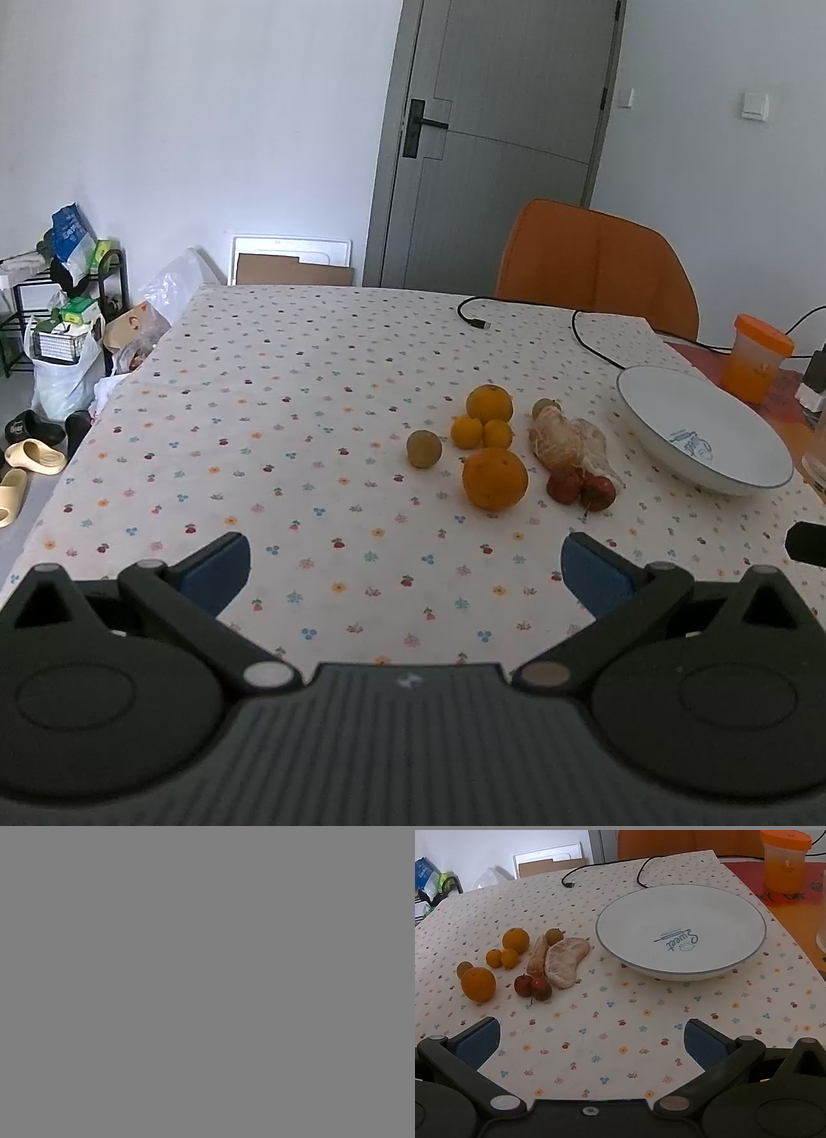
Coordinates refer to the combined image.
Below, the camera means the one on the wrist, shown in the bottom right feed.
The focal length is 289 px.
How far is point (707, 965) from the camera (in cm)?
30.4
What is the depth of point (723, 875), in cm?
51.5
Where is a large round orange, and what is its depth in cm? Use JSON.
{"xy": [478, 984], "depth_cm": 31.4}
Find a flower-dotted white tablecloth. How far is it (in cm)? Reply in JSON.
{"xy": [621, 1036], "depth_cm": 25.6}
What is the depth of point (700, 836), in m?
0.78
